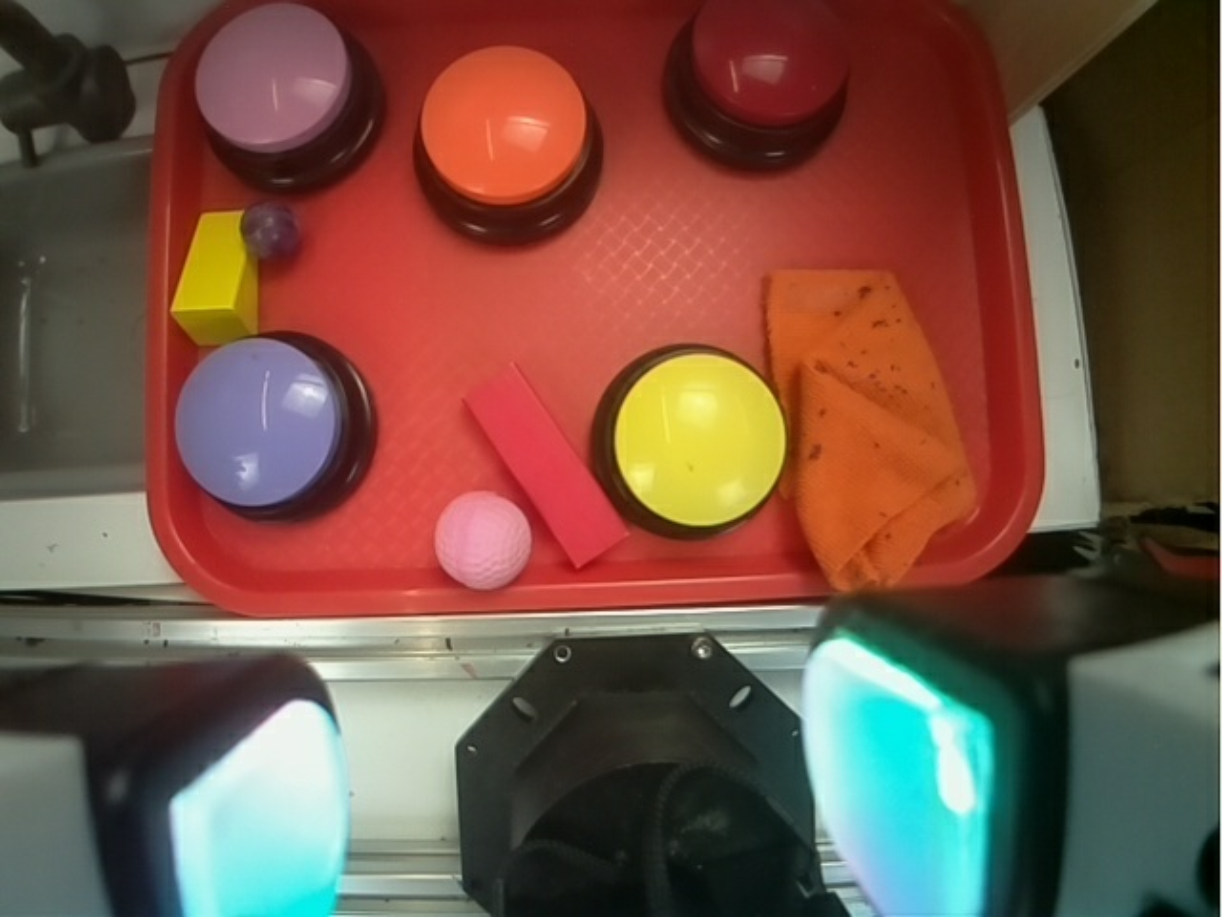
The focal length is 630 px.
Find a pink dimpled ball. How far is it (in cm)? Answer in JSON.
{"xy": [480, 537], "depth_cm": 25.7}
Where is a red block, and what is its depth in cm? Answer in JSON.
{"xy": [547, 465], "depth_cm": 27.8}
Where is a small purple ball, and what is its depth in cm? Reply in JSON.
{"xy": [270, 232], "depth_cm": 27.6}
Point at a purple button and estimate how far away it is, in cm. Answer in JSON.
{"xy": [275, 75], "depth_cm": 26.8}
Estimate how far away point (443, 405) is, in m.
0.290
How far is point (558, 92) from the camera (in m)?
0.265
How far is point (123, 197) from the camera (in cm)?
30.4
